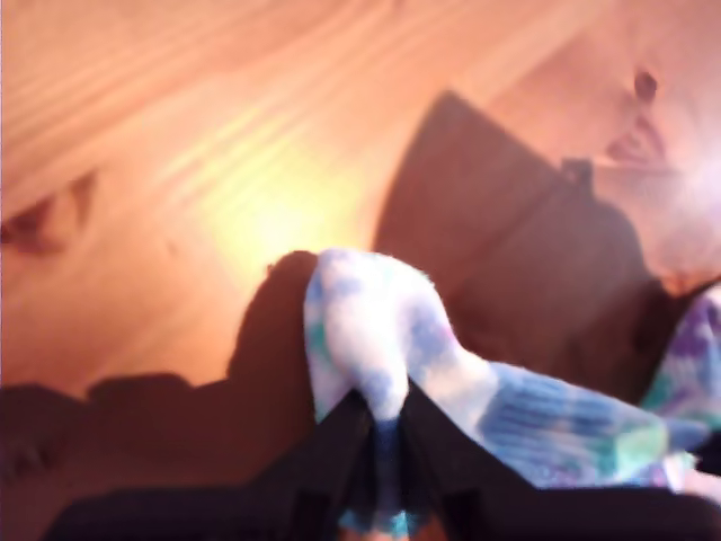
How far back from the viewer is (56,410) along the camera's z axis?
124 mm

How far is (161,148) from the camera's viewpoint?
133 millimetres

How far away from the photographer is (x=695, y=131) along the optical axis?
9.67 inches

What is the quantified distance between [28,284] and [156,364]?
35 mm

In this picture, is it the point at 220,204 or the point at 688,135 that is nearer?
the point at 220,204

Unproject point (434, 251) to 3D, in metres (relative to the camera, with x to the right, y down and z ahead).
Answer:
(0.021, -0.010, 0.176)

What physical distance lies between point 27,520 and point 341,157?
0.413ft

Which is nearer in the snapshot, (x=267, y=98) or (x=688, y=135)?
(x=267, y=98)

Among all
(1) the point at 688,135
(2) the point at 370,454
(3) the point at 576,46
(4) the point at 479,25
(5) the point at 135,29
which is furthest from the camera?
(1) the point at 688,135

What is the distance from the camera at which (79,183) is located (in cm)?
12.4

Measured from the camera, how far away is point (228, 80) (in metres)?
0.140

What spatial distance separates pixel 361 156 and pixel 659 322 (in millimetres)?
168

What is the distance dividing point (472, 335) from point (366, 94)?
3.58 inches

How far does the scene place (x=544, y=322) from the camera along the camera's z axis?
0.203 metres

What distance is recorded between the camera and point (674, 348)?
0.222 meters

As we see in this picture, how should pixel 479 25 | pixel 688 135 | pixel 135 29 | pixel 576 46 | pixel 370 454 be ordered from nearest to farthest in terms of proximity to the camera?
pixel 370 454, pixel 135 29, pixel 479 25, pixel 576 46, pixel 688 135

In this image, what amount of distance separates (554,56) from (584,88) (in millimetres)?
19

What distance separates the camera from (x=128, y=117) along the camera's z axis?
5.07 inches

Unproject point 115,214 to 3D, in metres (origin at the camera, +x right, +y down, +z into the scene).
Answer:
(-0.064, -0.016, 0.128)

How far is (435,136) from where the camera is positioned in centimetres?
17.4

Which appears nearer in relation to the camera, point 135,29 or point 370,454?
point 370,454

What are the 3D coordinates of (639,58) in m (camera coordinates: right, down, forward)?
(0.116, -0.097, 0.223)

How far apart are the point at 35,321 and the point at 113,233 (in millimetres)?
27
